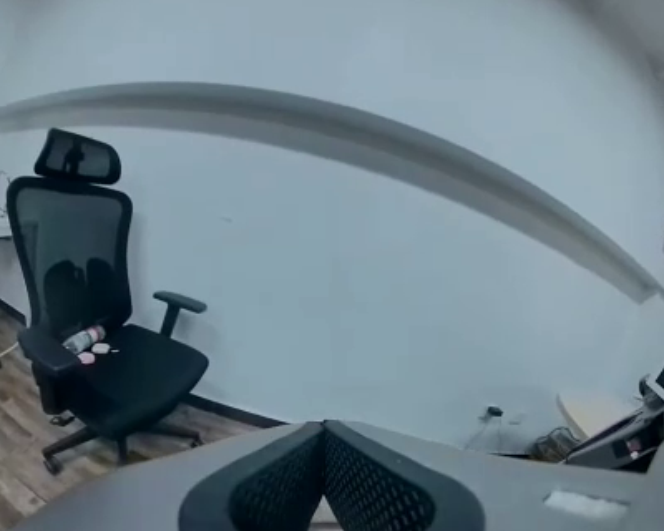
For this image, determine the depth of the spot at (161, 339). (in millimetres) 901
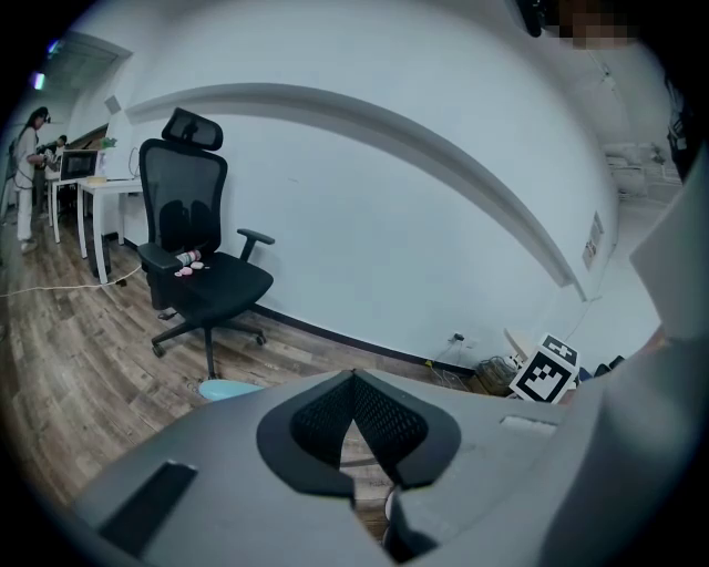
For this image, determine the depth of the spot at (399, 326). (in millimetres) 1245
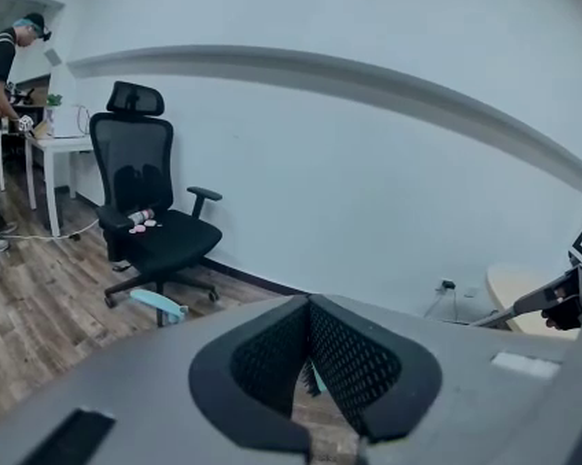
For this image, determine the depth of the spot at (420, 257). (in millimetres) 1172
